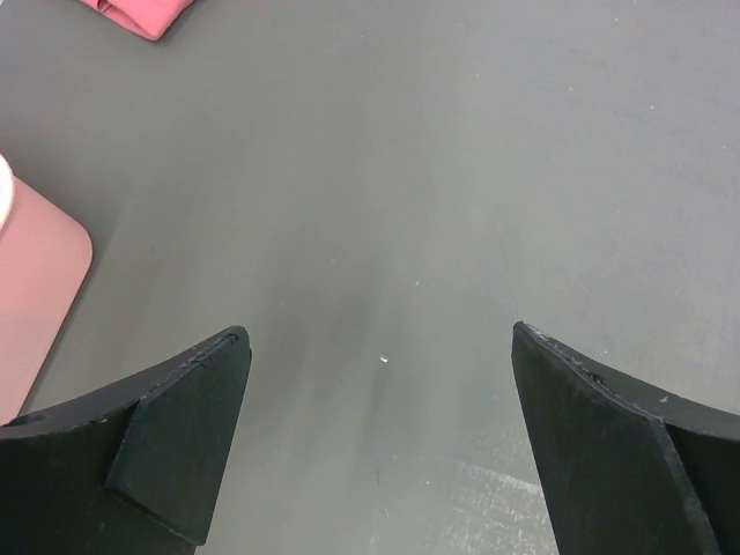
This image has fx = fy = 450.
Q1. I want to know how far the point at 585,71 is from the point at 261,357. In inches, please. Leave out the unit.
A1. 11.4

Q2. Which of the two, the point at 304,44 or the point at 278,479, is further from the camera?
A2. point at 304,44

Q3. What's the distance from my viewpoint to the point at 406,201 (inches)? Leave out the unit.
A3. 11.1

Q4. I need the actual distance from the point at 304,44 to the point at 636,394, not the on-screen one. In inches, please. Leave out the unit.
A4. 11.8

